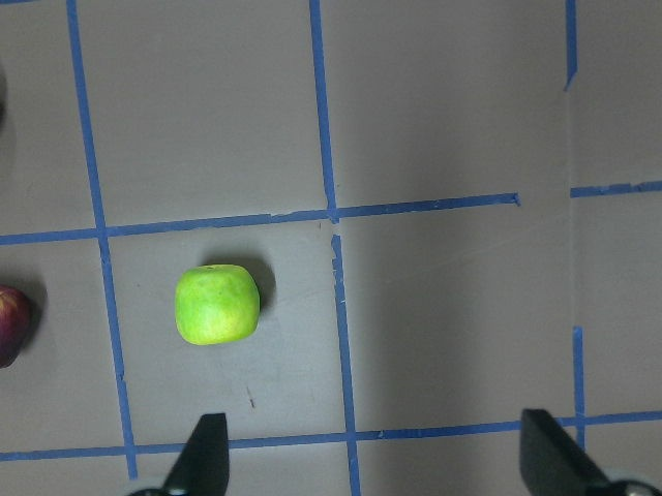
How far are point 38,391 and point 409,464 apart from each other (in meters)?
0.405

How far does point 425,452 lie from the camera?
508 millimetres

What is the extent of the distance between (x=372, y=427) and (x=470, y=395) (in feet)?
0.352

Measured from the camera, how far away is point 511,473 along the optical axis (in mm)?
507

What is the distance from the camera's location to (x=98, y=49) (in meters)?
0.472

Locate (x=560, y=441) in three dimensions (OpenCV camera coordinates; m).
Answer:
(0.058, 0.049, 0.123)

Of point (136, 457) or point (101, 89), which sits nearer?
point (101, 89)

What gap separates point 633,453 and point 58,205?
0.651 metres

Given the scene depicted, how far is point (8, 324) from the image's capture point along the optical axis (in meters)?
0.466

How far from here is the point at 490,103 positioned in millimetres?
467

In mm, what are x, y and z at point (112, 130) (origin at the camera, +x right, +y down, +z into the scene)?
(-222, -120, 481)

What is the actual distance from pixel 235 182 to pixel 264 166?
3.3cm

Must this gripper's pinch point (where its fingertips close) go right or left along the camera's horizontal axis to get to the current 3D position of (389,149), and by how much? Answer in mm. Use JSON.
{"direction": "right", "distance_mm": 43}

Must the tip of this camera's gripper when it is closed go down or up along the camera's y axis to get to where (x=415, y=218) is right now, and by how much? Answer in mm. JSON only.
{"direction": "up", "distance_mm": 89}

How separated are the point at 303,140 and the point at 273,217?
0.272 ft

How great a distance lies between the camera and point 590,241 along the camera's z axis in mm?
478

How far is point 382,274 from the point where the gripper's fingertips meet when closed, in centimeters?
33.3

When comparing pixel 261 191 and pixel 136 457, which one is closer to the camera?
pixel 261 191

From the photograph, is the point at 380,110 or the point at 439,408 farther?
the point at 439,408

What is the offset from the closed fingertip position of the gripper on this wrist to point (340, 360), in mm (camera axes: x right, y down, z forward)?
(-5, 58, 340)

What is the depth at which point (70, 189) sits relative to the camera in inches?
19.25

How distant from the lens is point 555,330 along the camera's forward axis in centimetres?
48.9

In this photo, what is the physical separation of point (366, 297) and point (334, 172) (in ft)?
0.431

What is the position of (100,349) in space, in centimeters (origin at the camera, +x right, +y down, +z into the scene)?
(-24.7, 10.6, 50.8)

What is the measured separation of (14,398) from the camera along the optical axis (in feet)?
1.695
